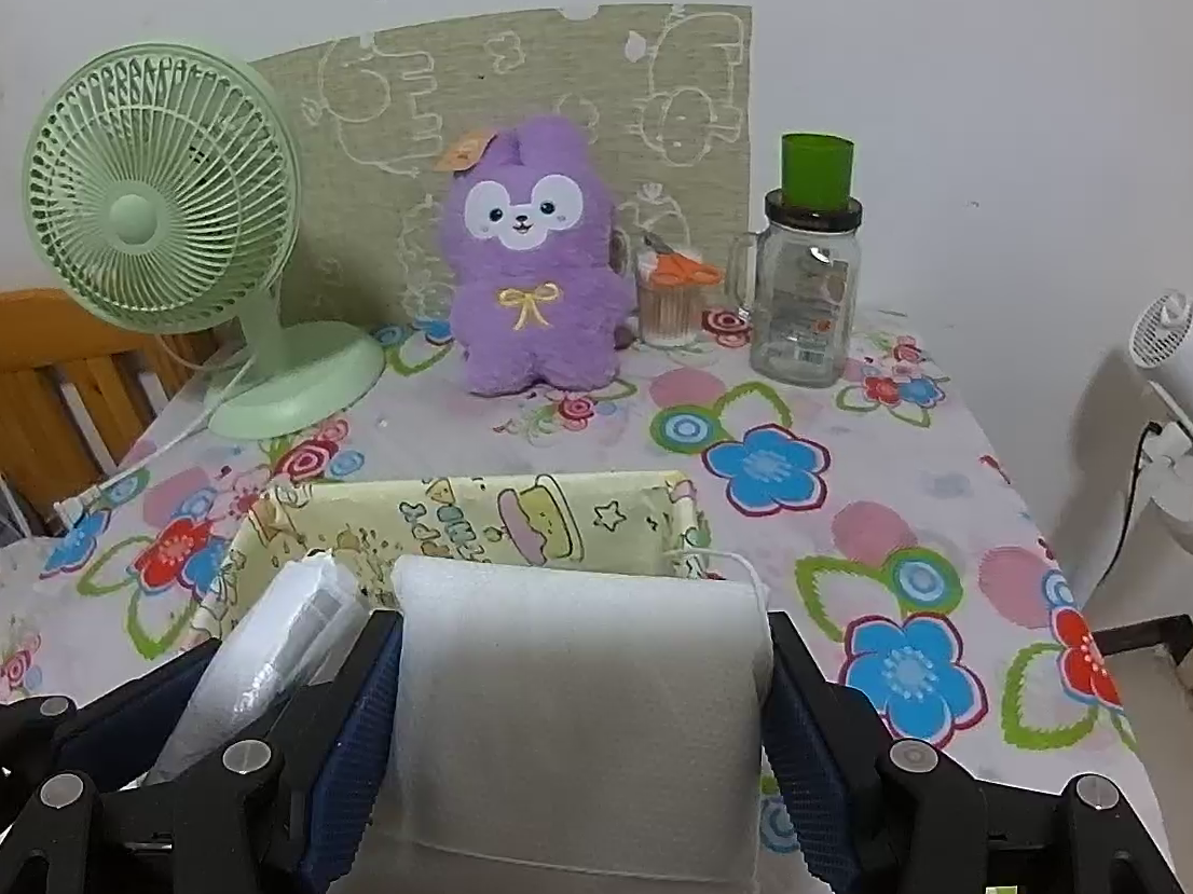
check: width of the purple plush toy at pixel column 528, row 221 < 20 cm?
yep
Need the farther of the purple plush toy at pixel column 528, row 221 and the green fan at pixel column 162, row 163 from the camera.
That's the purple plush toy.
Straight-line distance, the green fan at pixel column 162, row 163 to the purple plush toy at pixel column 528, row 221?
0.265 m
